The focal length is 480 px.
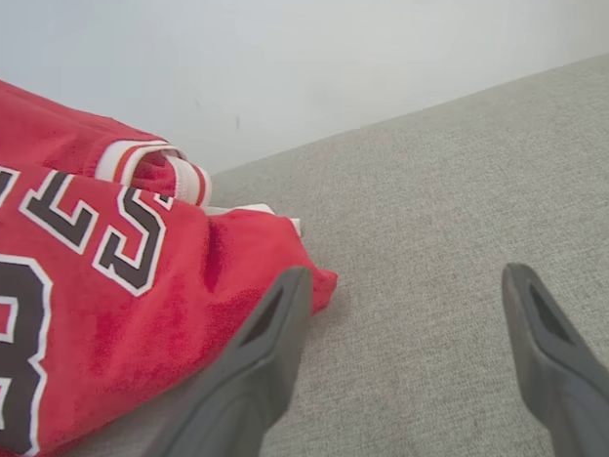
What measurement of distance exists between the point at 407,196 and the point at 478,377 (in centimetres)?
14.5

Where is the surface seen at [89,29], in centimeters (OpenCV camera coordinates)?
(-22.7, -21.4, 59.8)

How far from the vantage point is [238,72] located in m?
0.603

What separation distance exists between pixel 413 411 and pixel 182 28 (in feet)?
1.747

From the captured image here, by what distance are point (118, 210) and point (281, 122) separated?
0.420m

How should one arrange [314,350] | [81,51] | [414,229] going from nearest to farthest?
[314,350], [414,229], [81,51]

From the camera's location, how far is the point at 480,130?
339 millimetres

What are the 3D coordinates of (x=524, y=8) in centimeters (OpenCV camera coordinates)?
(25.2, -25.9, 52.8)

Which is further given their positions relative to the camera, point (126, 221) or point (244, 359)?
point (126, 221)

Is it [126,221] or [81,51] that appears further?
[81,51]

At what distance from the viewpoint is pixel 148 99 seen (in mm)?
628

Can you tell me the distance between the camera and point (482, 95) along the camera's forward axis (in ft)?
1.378

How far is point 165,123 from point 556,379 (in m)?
0.624

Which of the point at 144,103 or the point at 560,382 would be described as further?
the point at 144,103

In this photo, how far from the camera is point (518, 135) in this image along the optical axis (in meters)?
0.312

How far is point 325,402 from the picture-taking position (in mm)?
192

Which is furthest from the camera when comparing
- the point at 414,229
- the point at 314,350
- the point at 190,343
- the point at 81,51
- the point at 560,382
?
the point at 81,51

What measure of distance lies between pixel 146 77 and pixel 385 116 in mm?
279

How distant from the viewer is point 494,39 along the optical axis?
548 millimetres

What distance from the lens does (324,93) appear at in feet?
1.975

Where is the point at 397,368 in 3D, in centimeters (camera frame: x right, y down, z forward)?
(3.7, 5.8, 19.0)

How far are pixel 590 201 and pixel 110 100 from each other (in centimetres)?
56.4

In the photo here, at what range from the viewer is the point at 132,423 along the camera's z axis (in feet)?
0.740
